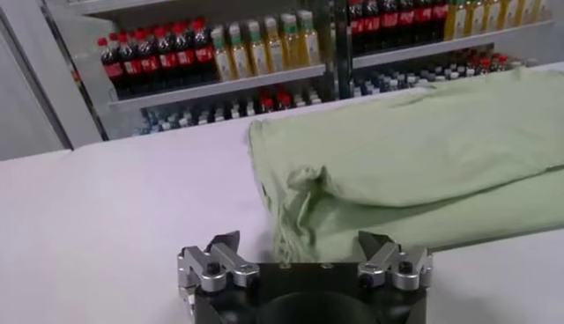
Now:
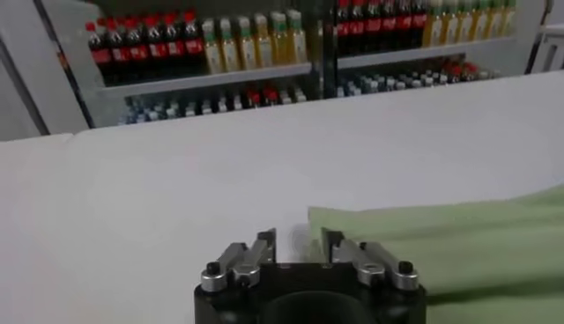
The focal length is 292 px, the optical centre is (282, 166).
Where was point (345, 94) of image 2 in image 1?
[363, 94]
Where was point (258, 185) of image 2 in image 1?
[254, 204]
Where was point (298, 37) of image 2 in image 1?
[310, 38]
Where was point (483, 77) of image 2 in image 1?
[515, 67]
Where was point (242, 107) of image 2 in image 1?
[255, 113]
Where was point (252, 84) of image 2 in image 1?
[265, 89]
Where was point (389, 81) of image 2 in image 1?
[410, 78]
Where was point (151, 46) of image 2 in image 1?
[161, 57]
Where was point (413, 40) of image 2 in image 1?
[434, 32]
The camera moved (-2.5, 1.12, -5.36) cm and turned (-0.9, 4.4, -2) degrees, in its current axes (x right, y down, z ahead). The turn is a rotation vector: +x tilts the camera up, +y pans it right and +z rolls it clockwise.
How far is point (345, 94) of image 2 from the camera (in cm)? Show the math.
Same point in image 1: (363, 94)
Lens distortion: small
With the camera's turn undone = (363, 94) rotated by (0.9, -4.4, 2) degrees = (342, 93)
Shift in x = 342 − 345 = -3 px, too small to triangulate
Depth by eye ≈ 144.6 cm
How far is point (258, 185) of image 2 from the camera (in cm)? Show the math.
Same point in image 1: (254, 204)
Lens distortion: small
With the camera's turn undone = (254, 204) rotated by (0.9, -4.4, 2) degrees = (230, 198)
Shift in x = 230 − 258 = -28 px
Pixels from centre = 230 − 282 = -52 px
Depth = (focal length × move right − pixels from centre × move ahead) ÷ shift = (292 × (-2.5) − (-52) × (-5.36)) ÷ (-28) = (-730 − 278.72) ÷ (-28) = -1008.72 ÷ (-28) = 36.0 cm
